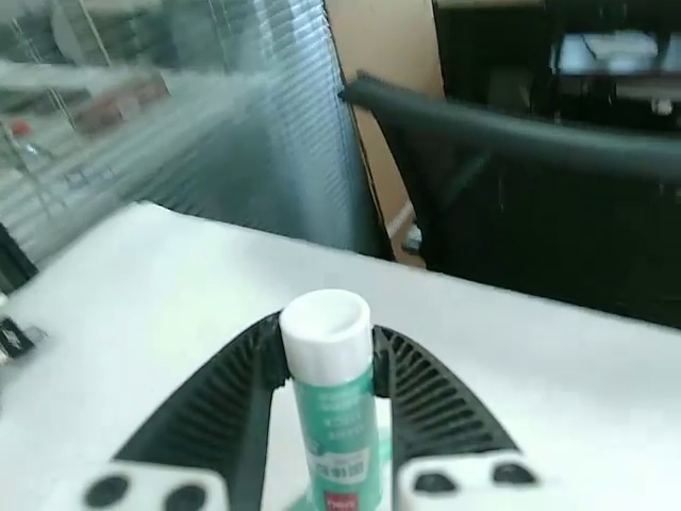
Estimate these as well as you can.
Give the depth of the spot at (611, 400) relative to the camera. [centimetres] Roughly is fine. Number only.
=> 37
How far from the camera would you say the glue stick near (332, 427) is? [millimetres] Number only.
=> 129
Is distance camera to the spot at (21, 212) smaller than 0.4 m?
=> No
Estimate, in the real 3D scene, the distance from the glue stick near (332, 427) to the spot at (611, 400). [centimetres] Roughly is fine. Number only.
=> 33
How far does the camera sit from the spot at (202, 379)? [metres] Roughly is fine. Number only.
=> 0.10
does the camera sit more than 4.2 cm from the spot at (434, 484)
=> Yes
